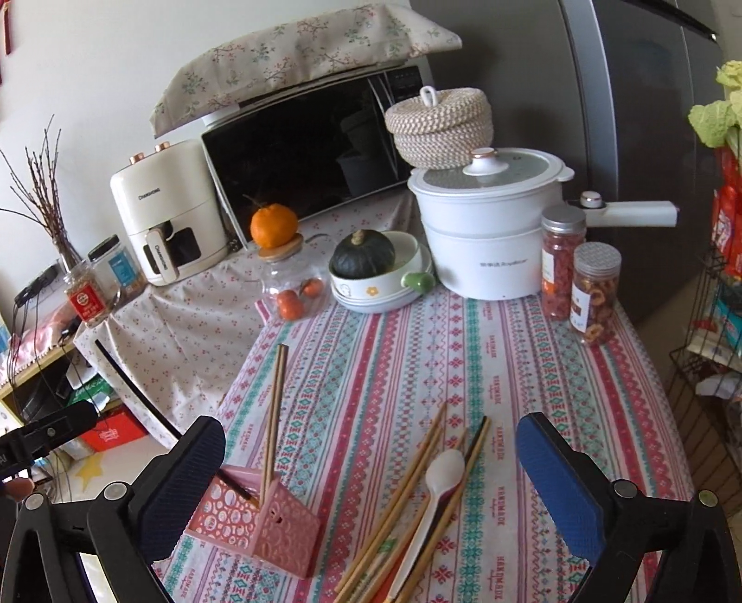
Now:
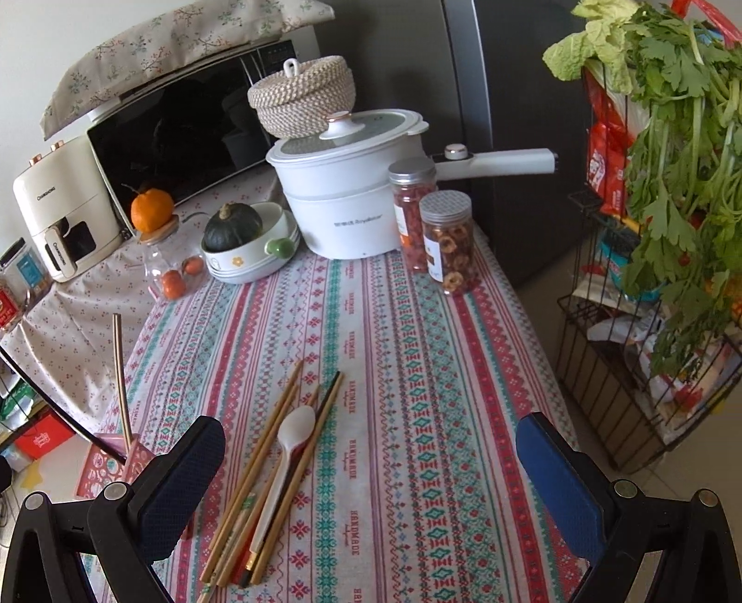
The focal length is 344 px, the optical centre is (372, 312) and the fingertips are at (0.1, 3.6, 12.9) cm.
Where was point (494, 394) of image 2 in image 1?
[632, 446]
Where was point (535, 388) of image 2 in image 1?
[666, 442]
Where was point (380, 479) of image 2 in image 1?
[528, 526]
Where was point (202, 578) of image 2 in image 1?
out of view
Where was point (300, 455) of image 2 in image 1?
[448, 500]
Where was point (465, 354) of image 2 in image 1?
[605, 406]
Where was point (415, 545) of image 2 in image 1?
[556, 589]
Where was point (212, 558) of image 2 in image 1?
[339, 600]
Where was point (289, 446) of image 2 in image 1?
[438, 491]
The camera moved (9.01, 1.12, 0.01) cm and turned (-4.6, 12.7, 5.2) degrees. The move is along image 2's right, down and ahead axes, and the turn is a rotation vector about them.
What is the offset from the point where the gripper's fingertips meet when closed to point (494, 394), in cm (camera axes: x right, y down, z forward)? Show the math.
Match in image 1: (632, 446)
Lens distortion: too large to triangulate
Depth by eye ≈ 31.5 cm
Right of the camera ≈ 11.9 cm
Down from the camera ≈ 8.0 cm
From the fingertips = (right, down, depth) - fingertips = (11.9, 8.0, 31.5) - (0.1, 3.6, 12.9) = (11.8, 4.4, 18.6) cm
Is that point where the fingertips would close? no
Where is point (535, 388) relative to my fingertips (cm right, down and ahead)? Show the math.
Match in image 1: (666, 442)
Lens distortion: too large to triangulate
Depth by eye ≈ 30.3 cm
Right of the camera ≈ 15.9 cm
Down from the camera ≈ 7.5 cm
From the fingertips = (right, down, depth) - fingertips = (15.9, 7.5, 30.3) - (0.1, 3.6, 12.9) = (15.8, 3.9, 17.4) cm
Is that point where the fingertips would close? no
